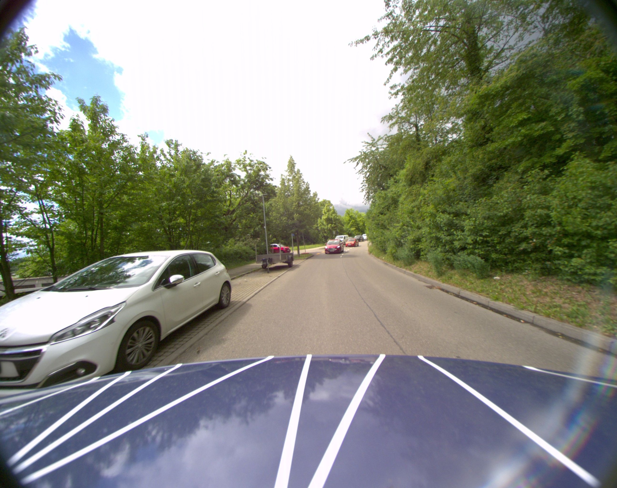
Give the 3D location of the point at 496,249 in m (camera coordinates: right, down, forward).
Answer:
(4.65, 0.07, 5.39)

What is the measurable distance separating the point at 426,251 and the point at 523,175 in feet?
14.0

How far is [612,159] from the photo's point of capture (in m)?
4.08

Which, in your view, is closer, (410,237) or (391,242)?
(410,237)

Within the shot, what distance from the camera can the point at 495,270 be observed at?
6034 millimetres

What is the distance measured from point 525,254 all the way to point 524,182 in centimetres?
194

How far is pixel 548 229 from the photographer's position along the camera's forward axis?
4.22 m

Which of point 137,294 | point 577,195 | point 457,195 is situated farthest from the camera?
point 457,195

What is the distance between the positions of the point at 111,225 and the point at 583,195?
12.7 m

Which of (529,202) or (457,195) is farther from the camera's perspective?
(457,195)

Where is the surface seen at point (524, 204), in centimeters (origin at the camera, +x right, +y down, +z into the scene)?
(463, -91, 466)

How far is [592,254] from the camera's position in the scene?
3682 mm

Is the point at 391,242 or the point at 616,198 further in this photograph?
the point at 391,242

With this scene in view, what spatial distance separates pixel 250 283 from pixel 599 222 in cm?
939

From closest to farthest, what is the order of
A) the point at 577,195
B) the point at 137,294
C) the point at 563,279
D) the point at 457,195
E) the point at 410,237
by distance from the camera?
the point at 137,294 < the point at 577,195 < the point at 563,279 < the point at 457,195 < the point at 410,237

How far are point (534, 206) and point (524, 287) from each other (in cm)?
190

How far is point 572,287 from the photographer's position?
410 centimetres

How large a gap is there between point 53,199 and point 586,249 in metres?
14.7

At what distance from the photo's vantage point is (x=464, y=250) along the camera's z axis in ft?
21.5

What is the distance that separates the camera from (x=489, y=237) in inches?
219

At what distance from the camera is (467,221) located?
6.77 m

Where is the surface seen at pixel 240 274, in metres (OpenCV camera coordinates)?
(-3.76, 1.53, 11.84)

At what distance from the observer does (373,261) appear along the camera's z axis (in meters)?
17.0
